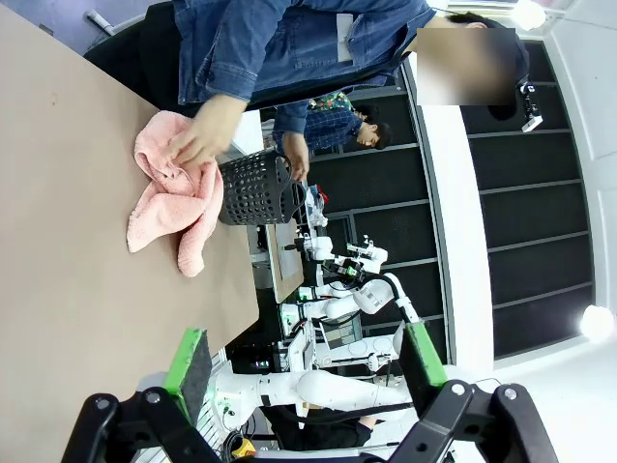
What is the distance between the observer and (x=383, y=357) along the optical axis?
294.4 centimetres

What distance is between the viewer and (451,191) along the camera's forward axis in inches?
161.89

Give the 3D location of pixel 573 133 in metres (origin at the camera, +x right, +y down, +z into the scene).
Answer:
(3.764, -1.400, 3.833)

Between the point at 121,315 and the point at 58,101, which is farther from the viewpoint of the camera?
the point at 121,315

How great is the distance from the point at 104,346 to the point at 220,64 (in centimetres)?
49.6

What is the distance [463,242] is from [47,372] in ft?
14.357

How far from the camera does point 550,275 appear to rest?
393.5cm

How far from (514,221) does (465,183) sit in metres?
0.865

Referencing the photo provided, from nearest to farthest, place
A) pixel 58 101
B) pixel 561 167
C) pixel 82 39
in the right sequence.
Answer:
1. pixel 58 101
2. pixel 82 39
3. pixel 561 167

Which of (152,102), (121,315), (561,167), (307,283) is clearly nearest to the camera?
(121,315)

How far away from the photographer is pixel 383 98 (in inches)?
178.47

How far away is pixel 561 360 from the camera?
3.655 meters

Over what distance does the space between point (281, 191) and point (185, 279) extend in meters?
0.351

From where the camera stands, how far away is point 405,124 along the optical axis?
14.711 ft

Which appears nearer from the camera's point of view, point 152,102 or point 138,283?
point 138,283

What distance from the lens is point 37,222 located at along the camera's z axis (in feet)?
1.145

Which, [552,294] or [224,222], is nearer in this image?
[224,222]

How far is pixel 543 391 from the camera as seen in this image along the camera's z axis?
3282 mm

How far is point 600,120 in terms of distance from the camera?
310.6 cm

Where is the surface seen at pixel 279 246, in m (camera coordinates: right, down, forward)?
(-0.199, 0.104, 2.362)

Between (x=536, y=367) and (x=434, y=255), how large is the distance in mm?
2135

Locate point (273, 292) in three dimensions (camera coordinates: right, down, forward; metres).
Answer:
(-0.220, 0.379, 2.154)

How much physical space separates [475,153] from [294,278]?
118.53 inches
